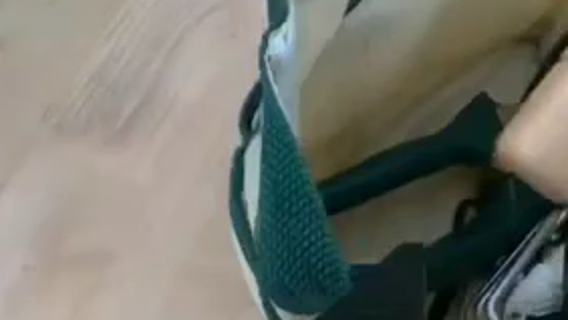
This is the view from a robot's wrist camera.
Q1. depth of pixel (83,97)
A1. 26.7 cm

Q2. Which lies at a shorter distance from the camera: pixel (15,280) or pixel (174,5)?
A2. Pixel (15,280)

Q3. How much distance lies between pixel (180,139) and pixel (5,53), point to point?
A3. 7.5 cm

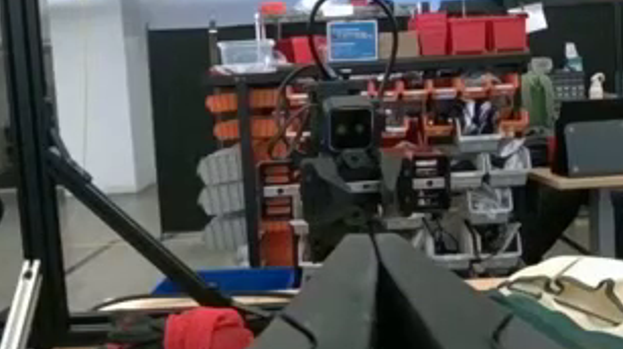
Q4. depth of pixel (514,65)
A4. 243.4 cm

Q5. Which lies at a shorter distance from the camera: pixel (453,145) or pixel (143,1)?
A5. Pixel (453,145)

Q6. How much distance lies between pixel (254,210) and pixel (617,45), point to point?
A6. 330.0 cm

